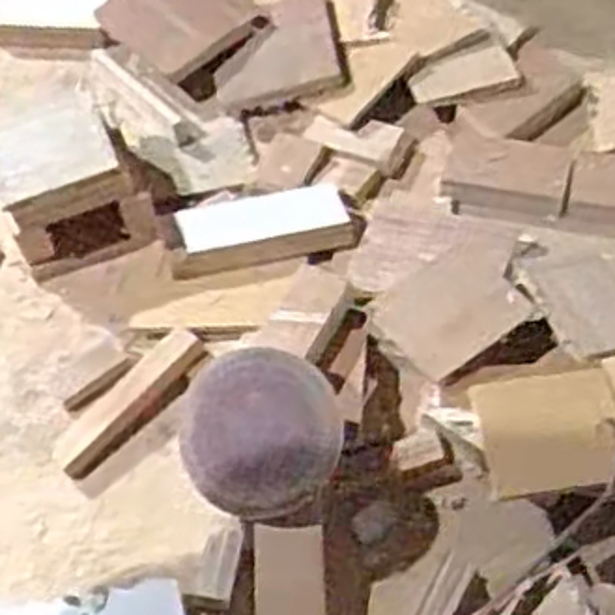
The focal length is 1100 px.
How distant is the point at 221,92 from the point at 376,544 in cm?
31.2

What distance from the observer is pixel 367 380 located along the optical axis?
57.7 centimetres

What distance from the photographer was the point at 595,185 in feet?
2.114

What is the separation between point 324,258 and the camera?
63.1 centimetres

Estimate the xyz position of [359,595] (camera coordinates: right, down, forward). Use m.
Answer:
(0.026, 0.141, 0.532)

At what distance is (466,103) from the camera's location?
680 millimetres

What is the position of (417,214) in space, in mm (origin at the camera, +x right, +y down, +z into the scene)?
(65, -55, 644)

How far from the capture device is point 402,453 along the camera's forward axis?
56.5 centimetres

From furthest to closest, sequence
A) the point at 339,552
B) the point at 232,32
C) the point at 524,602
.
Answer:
the point at 232,32 → the point at 339,552 → the point at 524,602

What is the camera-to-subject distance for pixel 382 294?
1.959 feet

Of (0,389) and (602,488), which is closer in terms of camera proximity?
(602,488)

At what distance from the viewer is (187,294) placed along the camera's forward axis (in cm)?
62.6

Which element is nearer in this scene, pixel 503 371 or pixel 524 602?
pixel 524 602

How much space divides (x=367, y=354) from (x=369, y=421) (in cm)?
3.7

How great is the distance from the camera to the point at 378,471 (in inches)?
22.21

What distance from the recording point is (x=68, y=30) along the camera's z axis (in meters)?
0.745

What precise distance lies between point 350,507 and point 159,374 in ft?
0.425

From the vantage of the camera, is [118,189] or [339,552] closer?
[339,552]

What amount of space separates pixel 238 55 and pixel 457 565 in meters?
0.355

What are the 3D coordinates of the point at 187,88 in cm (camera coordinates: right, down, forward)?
(-7.6, -13.9, 71.5)

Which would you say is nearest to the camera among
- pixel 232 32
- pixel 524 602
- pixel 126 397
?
pixel 524 602

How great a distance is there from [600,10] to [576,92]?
9.4 centimetres

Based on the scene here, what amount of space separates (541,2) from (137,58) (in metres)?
0.274
